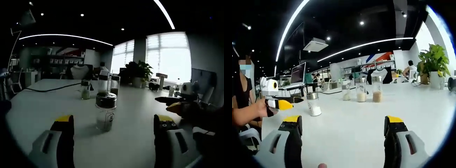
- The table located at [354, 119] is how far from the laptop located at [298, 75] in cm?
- 80 cm
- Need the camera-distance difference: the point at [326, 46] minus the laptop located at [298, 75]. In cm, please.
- 234 cm
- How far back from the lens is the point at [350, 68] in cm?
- 570 cm
